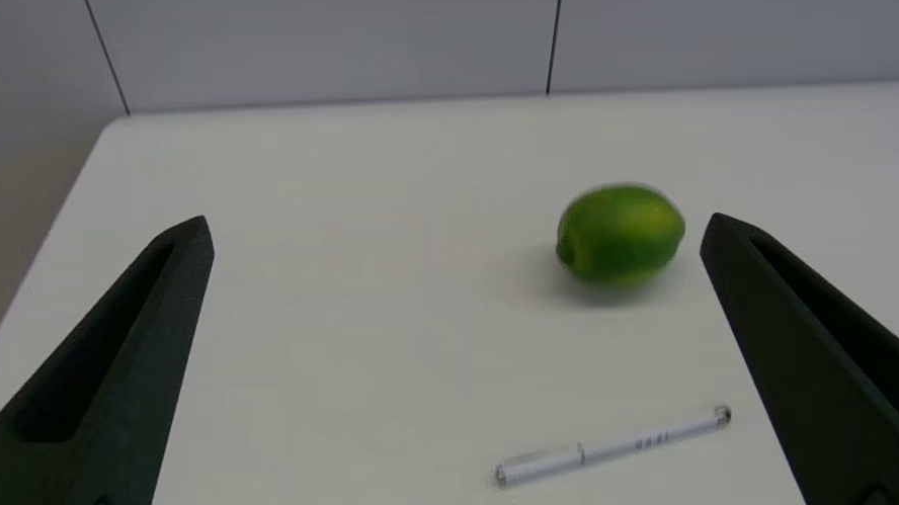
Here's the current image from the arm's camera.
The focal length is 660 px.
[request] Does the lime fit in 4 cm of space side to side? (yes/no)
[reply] No
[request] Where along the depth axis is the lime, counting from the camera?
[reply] ~40.3 cm
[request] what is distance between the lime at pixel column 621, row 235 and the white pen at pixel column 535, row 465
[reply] ~15.0 cm
